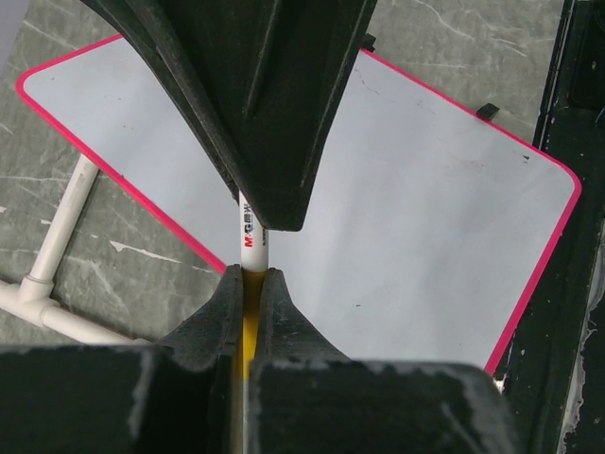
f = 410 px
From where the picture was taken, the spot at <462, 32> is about 18.1 inches away.
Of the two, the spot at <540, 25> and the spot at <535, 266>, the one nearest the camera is the spot at <535, 266>.
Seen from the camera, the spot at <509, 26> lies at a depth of 17.8 inches.
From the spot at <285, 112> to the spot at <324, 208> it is 7.6 inches.
